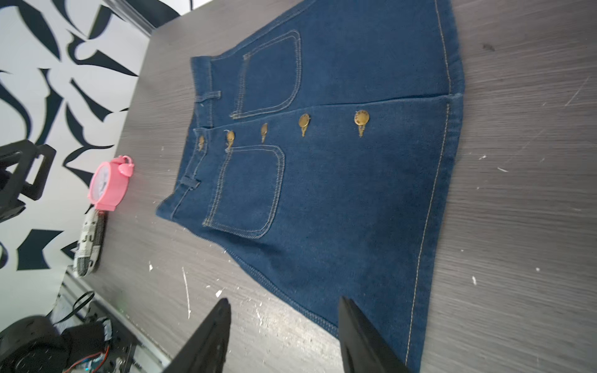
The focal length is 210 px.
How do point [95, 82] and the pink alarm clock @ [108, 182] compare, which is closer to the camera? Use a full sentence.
Point [95, 82] and the pink alarm clock @ [108, 182] differ in depth, and the closer of them is the pink alarm clock @ [108, 182].
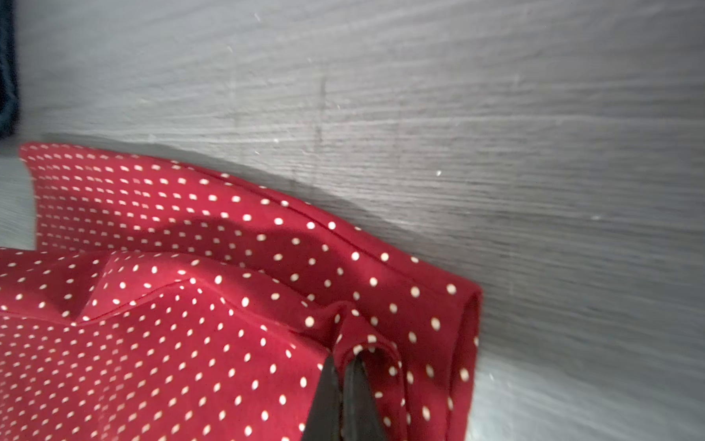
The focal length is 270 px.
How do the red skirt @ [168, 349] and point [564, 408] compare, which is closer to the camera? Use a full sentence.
The red skirt @ [168, 349] and point [564, 408] differ in depth, and the closer of them is point [564, 408].
